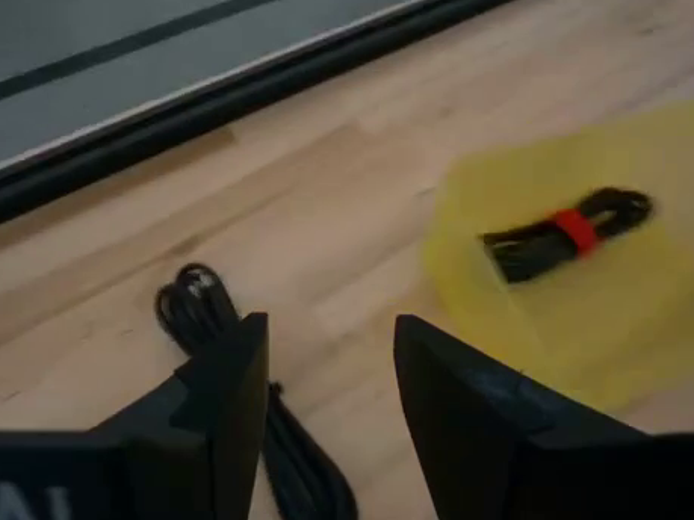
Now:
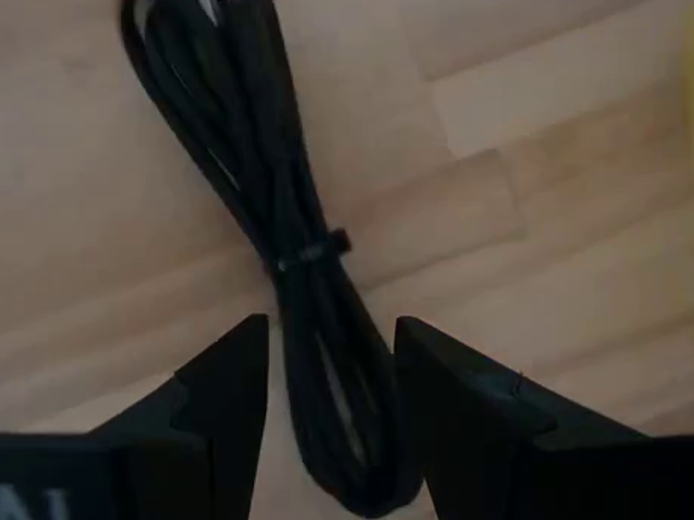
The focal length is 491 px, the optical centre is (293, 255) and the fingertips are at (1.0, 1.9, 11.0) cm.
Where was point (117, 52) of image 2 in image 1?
[154, 325]
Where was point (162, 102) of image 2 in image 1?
[175, 334]
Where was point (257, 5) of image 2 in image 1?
[217, 287]
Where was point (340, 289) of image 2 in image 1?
[285, 415]
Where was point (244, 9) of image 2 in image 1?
[213, 289]
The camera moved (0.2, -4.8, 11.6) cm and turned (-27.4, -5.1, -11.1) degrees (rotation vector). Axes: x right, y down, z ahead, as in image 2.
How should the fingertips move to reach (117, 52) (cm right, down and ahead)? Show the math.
Same point in image 1: (154, 325)
Lens distortion: small
Without the rotation = (154, 325) rotated by (27.4, 5.1, 11.1) degrees = (206, 60)
Disparity in x = 206 − 117 = 89 px
Pixels from centre = 206 − 293 = -87 px
Depth = (focal length × move right − pixels from centre × move ahead) ÷ disparity = (491 × 0.2 − (-87) × 11.6) ÷ 89 = (98.2 − (-1009.2)) ÷ 89 = 1107.4 ÷ 89 = 12.4 cm
Right of the camera = (x − centre x) × depth ÷ focal length = (117 − 293) × 12.4 ÷ 491 = -4.4 cm
Down from the camera = (y − centre y) × depth ÷ focal length = (52 − 255) × 12.4 ÷ 491 = -5.1 cm
From the fingertips = (right, down, depth) − fingertips = (-4.4, -5.1, 12.4) − (1.0, 1.9, 11.0) = (-5.4, -7.0, 1.4) cm
Would closing now pinch that exact spot? no
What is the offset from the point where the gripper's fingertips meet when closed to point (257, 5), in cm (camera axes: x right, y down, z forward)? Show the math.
Same point in image 1: (217, 287)
Lens distortion: small
Without the rotation = (217, 287) rotated by (27.4, 5.1, 11.1) degrees = (276, 29)
Disparity in y = 29 − 5 = 24 px
Pixels from centre = 29 − 255 = -226 px
Depth = (focal length × move down − pixels from centre × move ahead) ÷ disparity = (491 × (-4.8) − (-226) × 11.6) ÷ 24 = (-2356.8 − (-2621.6)) ÷ 24 = 264.8 ÷ 24 = 11.0 cm
Right of the camera = (x − centre x) × depth ÷ focal length = (257 − 293) × 11.0 ÷ 491 = -0.8 cm
Down from the camera = (y − centre y) × depth ÷ focal length = (5 − 255) × 11.0 ÷ 491 = -5.6 cm
From the fingertips = (right, down, depth) − fingertips = (-0.8, -5.6, 11.0) − (1.0, 1.9, 11.0) = (-1.8, -7.5, 0.0) cm
Would closing now pinch that exact spot? no
